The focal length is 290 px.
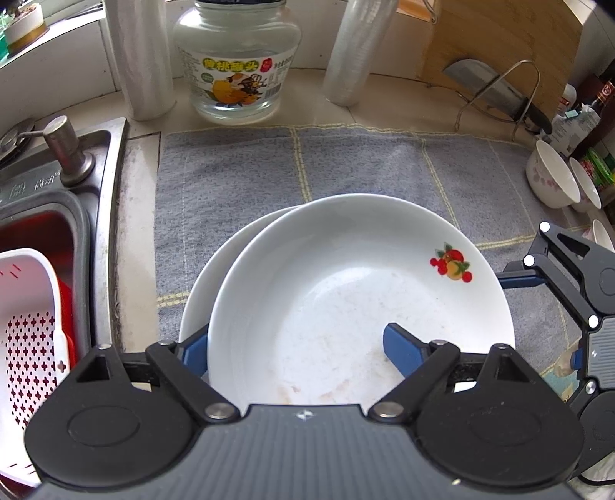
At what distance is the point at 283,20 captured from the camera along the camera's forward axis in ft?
0.593

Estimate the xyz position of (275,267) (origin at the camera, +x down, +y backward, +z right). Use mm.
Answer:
(5, -147, -15)

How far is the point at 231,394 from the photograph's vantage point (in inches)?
4.68

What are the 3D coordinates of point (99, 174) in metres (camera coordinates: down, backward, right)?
(-0.079, -0.214, -0.194)

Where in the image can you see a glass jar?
(236, 62)

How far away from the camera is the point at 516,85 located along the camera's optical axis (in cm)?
27.0

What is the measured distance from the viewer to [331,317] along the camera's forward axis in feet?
0.522

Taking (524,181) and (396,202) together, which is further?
(524,181)

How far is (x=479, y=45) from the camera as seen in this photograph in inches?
9.02

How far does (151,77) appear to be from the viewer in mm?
206

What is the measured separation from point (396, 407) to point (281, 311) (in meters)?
0.096

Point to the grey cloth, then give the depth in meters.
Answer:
(238, 169), 0.230 meters

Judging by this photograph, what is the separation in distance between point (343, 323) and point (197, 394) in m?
0.106

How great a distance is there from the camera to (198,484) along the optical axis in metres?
0.036

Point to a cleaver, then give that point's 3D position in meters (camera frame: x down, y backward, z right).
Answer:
(496, 92), at (-0.229, -0.282, 0.268)

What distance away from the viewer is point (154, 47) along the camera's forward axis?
180 millimetres

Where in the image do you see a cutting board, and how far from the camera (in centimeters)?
(504, 50), 23.3 centimeters

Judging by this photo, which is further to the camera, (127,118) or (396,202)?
(127,118)

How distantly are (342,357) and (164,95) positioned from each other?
0.287m

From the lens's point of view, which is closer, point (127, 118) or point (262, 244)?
point (262, 244)

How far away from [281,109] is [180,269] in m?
0.197

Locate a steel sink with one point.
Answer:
(50, 215)
